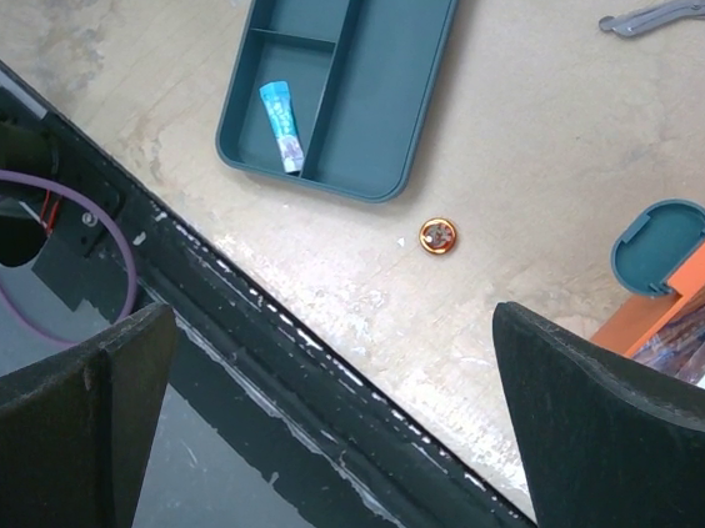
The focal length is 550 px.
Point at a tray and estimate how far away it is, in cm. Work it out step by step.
Pixel: (353, 5)
Edges: (247, 29), (434, 80)
Size in pixels = √((434 − 247)² + (80 − 29)²) = 194 px
Real size ≈ 15.1 cm
Depth = focal length × real size / size in pixels = 550 × 15.1 / 194 = 42.8 cm
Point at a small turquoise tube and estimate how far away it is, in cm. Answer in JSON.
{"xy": [275, 92], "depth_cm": 43.2}
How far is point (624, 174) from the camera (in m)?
0.354
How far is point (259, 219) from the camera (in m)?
0.440
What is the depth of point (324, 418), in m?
0.413
